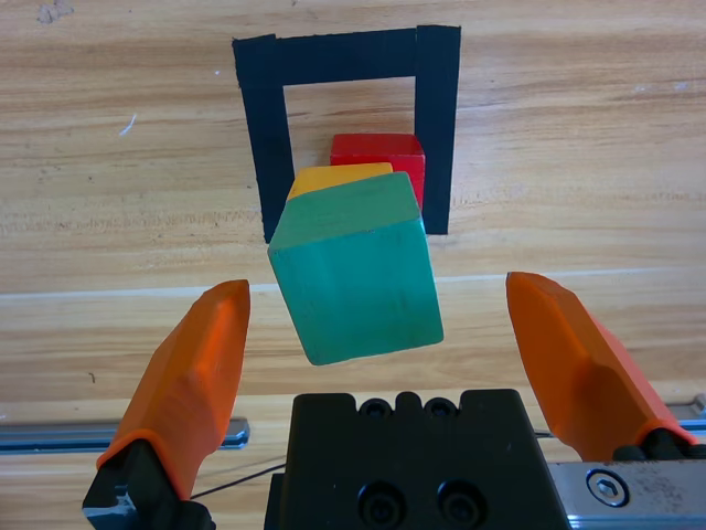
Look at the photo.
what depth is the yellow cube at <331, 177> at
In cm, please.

Somewhere near 15.5 cm.

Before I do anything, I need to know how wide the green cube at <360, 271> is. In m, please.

Just about 0.040 m.

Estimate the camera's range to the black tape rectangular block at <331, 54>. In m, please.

I'd estimate 0.196 m.

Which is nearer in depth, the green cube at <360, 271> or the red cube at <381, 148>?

the green cube

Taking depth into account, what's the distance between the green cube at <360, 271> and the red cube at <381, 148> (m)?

I get 0.092 m.

